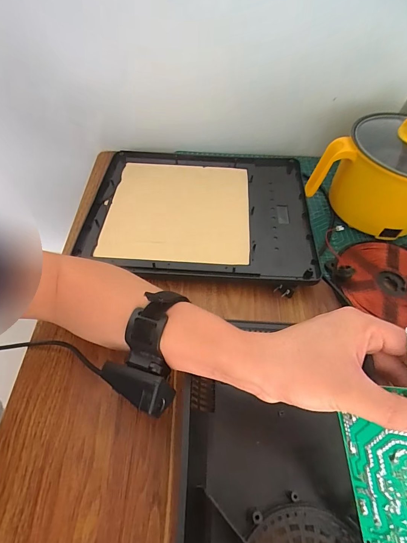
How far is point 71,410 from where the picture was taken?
324mm

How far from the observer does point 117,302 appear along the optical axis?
28.5 centimetres

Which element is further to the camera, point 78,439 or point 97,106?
point 97,106

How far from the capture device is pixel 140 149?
58.1cm

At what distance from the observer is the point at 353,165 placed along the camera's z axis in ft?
1.44

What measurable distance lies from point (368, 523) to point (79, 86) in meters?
0.61

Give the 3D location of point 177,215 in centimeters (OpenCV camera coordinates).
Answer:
(-4.1, -9.0, 48.5)

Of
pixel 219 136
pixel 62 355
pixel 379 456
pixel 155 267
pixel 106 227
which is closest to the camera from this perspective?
pixel 379 456

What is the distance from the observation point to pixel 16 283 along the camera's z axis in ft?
1.01

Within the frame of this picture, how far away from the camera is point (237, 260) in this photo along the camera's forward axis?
42.0 centimetres

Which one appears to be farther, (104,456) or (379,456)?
(104,456)

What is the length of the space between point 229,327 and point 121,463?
0.586ft

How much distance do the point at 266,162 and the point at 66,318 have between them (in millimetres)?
446

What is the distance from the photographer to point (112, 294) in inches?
11.35

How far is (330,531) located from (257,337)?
18.8 cm

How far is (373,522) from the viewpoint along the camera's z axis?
238 millimetres

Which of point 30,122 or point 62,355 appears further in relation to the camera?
point 30,122

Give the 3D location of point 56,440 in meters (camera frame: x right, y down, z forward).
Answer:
(-0.148, 0.169, 0.308)

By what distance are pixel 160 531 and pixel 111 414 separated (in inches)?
4.41

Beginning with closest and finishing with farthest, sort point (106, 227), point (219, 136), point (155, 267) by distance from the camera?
point (155, 267), point (106, 227), point (219, 136)

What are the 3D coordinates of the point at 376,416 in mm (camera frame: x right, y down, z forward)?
(115, 97, 201)

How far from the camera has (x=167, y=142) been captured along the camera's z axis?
0.55 m

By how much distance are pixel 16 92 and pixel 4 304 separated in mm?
444
